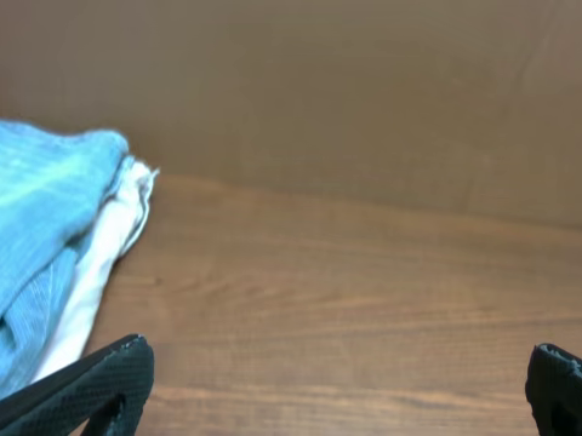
Approach-axis distance from fingertips to the denim at (35, 176), please.
Answer:
10.7 in
How far is the denim at (35, 176) laterally from where the fingertips are?
Answer:
11.2 in to the left
